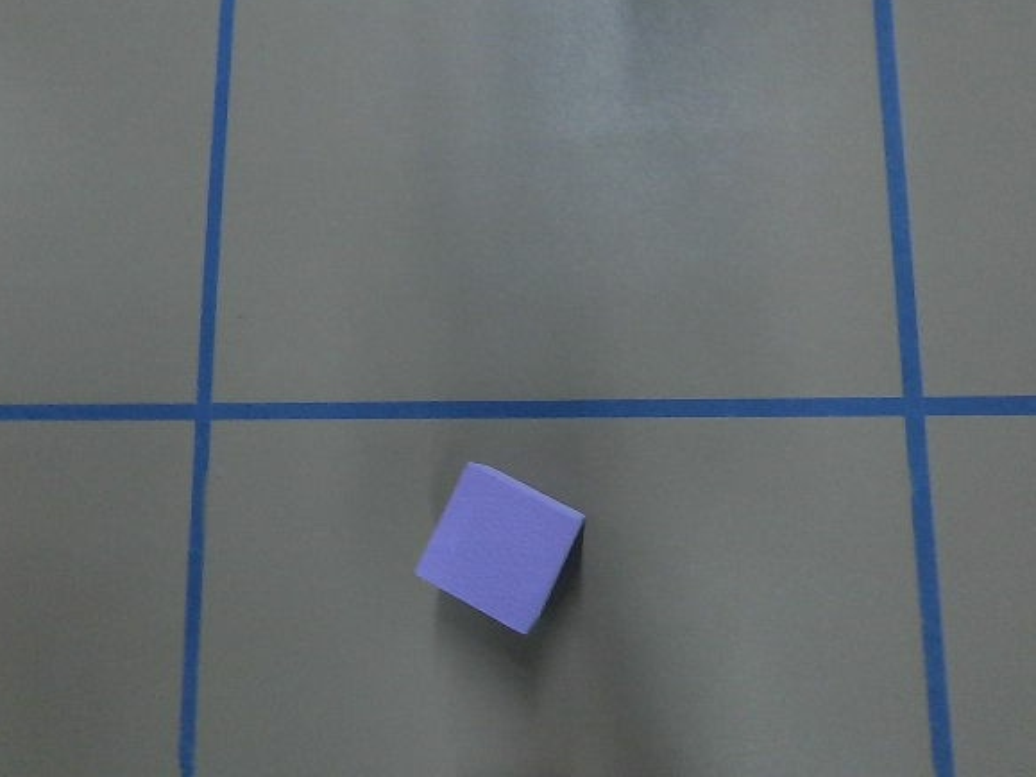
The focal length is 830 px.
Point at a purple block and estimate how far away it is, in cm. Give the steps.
Position in the image: (501, 543)
Edges: (440, 517), (557, 576)
Span in the image = √((557 − 440)² + (576 − 517)²) = 131 px
Actual span ≈ 6.3 cm
Distance = focal length × actual span ÷ span in the image = 830 × 6.3 ÷ 131 = 39.9 cm
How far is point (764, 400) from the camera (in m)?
0.451
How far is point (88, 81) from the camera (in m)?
0.543
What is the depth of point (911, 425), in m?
0.438
